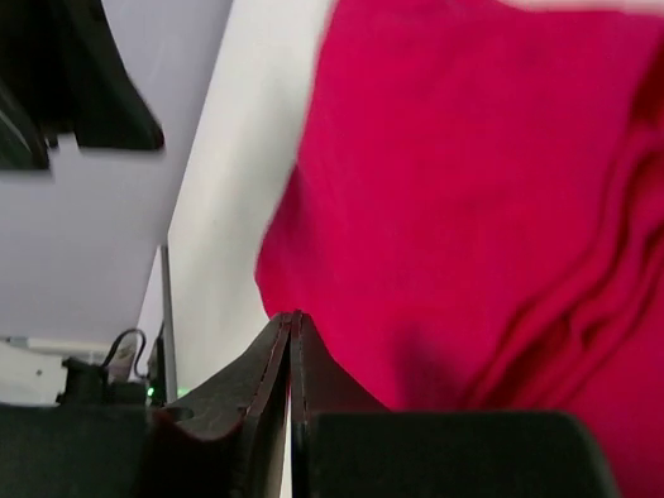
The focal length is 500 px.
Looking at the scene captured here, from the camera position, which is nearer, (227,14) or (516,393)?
(516,393)

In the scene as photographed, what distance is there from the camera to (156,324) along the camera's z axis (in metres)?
0.80

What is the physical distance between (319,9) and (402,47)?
0.22 metres

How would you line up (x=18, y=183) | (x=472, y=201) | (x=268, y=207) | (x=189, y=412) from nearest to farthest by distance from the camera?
(x=189, y=412), (x=472, y=201), (x=268, y=207), (x=18, y=183)

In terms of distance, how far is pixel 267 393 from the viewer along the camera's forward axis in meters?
0.08

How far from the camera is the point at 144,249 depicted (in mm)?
895

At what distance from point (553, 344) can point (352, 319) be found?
0.09 metres

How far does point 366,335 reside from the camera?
0.629 feet

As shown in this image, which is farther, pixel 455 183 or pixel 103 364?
pixel 103 364

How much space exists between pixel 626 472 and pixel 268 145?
1.241 ft

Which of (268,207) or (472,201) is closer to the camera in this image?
(472,201)

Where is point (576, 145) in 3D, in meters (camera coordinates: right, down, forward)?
(0.062, -0.026, 0.129)

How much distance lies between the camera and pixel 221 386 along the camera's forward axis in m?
0.09

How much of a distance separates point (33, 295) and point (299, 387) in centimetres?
98.2

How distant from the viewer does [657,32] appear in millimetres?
122

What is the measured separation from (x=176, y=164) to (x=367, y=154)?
674 millimetres

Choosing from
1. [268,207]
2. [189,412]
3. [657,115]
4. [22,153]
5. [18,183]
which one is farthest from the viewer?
[18,183]

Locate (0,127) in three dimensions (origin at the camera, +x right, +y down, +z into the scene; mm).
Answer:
(-121, -45, 177)

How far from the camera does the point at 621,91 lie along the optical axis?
0.404 ft

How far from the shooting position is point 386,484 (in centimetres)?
3.0

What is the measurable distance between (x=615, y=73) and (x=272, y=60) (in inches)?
15.11

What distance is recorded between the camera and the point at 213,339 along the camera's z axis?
20.00 inches

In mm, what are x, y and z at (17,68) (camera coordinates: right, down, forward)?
(-148, -85, 229)
